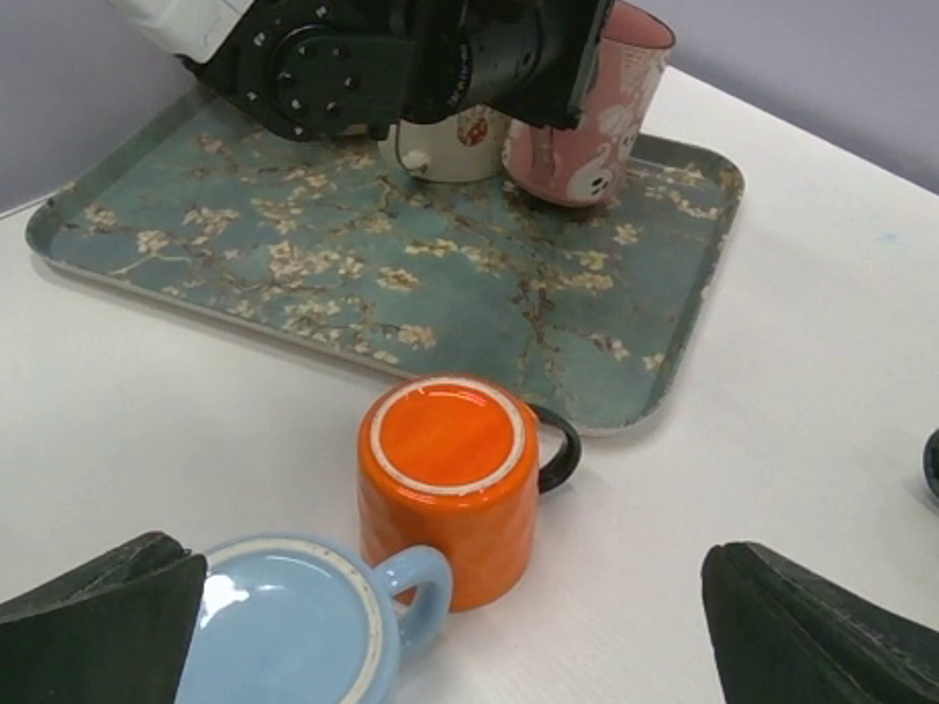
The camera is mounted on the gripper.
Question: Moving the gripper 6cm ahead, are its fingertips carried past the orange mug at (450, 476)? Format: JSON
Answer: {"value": false}

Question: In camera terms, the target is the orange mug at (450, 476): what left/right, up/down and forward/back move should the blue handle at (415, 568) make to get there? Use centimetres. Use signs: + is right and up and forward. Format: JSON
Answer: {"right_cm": 1.4, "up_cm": 3.8, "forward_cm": 1.3}

